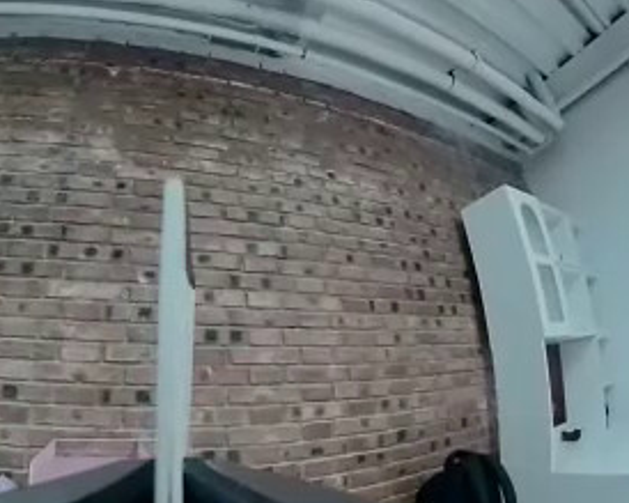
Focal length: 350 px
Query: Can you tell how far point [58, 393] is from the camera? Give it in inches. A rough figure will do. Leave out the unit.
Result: 26
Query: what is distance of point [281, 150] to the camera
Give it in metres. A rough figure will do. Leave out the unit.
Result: 1.37
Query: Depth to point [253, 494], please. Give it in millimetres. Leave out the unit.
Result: 73
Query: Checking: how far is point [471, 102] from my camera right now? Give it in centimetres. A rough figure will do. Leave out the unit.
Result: 193
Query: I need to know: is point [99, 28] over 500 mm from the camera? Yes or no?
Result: yes
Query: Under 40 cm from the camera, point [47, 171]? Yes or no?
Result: no
